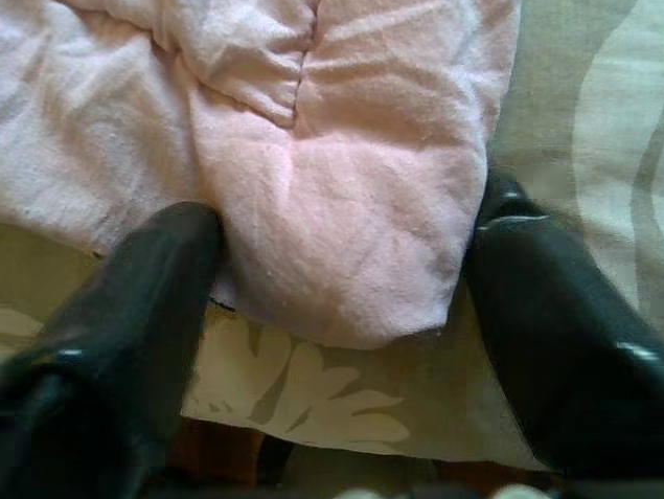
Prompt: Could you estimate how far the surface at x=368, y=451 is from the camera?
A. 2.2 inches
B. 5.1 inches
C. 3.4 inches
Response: B

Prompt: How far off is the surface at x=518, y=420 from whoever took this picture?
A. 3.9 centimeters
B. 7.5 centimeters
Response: B

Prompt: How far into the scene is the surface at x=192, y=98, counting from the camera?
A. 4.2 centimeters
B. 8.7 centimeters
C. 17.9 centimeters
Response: B

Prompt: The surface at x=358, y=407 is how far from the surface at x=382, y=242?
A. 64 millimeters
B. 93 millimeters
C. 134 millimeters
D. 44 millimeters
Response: A

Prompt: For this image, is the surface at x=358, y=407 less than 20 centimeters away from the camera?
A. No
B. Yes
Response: B

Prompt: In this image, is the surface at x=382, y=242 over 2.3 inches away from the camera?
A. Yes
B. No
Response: A

